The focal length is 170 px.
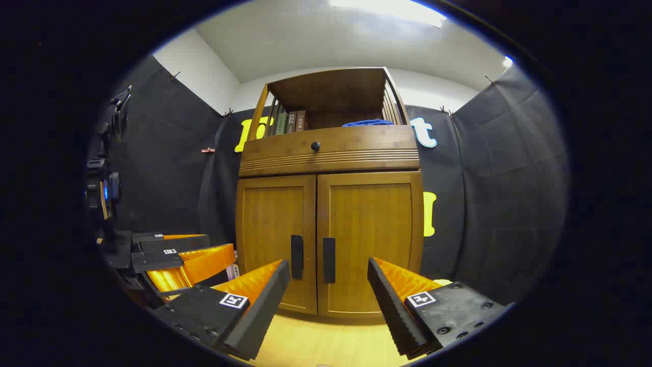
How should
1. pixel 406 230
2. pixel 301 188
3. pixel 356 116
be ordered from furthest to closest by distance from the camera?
pixel 356 116, pixel 301 188, pixel 406 230

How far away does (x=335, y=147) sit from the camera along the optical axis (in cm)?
44.5

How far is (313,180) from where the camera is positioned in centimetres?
44.1

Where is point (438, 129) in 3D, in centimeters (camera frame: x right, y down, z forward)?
(84.9, -50.3, 96.3)

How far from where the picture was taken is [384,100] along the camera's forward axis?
2.391 feet

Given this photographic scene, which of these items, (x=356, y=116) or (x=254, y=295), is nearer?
(x=254, y=295)

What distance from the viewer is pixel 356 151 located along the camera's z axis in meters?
0.429

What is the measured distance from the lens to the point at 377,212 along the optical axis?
386 mm

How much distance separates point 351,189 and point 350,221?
92 millimetres

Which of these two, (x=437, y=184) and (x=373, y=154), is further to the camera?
(x=437, y=184)

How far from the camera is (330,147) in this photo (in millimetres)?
448

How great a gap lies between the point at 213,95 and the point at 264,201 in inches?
69.28

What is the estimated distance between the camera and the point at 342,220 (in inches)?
15.85

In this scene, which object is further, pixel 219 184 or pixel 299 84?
pixel 219 184

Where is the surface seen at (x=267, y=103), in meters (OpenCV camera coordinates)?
(-0.525, -0.833, 1.195)

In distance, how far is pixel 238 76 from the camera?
151.4 centimetres

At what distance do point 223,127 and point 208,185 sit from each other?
0.549 metres

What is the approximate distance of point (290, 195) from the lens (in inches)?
17.65

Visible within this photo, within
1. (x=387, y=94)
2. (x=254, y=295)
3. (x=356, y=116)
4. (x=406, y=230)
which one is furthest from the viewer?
(x=356, y=116)

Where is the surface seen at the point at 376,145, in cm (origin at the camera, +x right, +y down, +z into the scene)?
(13.5, -13.0, 42.1)

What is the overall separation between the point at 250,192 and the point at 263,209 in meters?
0.074

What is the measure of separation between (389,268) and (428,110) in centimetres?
142.9

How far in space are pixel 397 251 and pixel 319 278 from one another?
22.9 centimetres
